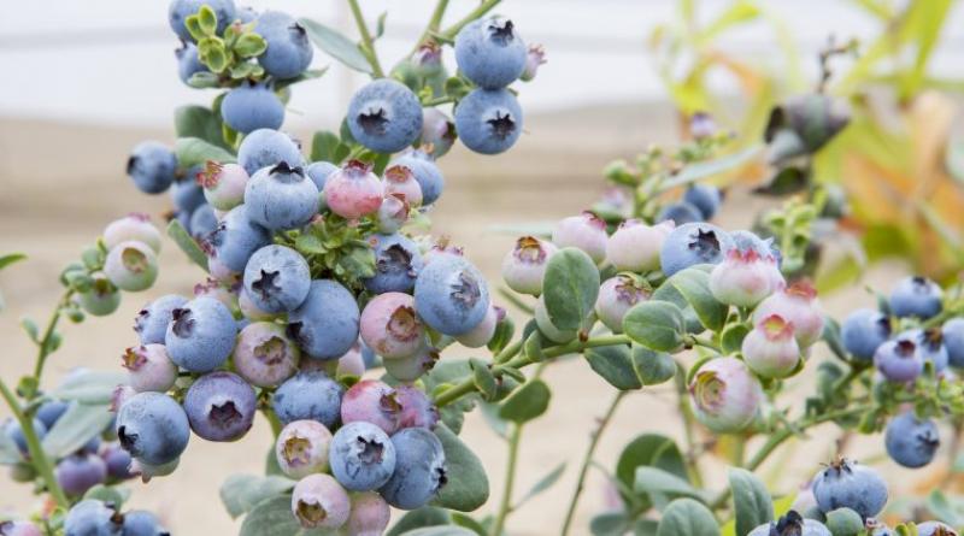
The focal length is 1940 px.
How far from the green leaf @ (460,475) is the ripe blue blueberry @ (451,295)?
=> 5.2 cm
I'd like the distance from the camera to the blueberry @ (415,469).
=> 36.6 cm
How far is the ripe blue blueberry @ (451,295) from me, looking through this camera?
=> 36.2 cm
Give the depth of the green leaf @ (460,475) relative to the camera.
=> 39.7 cm
